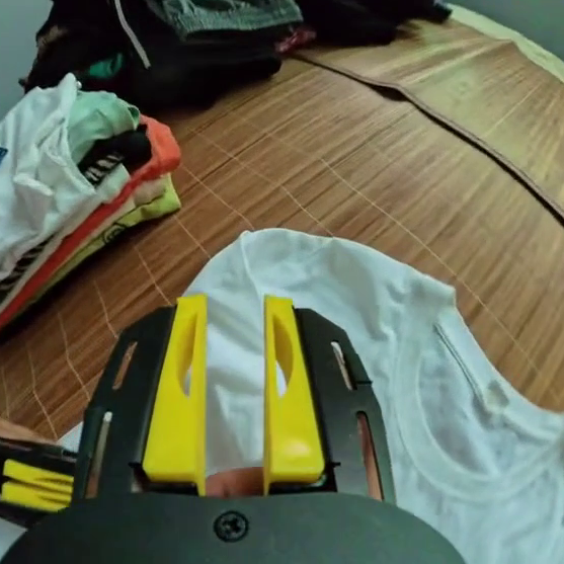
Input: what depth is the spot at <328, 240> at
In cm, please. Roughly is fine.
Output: approx. 25 cm
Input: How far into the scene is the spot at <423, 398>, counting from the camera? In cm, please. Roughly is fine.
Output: approx. 19 cm
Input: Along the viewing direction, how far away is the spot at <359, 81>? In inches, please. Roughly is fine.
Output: approx. 14 in
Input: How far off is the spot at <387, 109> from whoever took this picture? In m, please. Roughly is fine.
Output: approx. 0.33 m
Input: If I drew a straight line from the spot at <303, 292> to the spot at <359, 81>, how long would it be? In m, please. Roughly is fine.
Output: approx. 0.34 m
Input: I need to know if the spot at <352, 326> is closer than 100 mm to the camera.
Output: nope
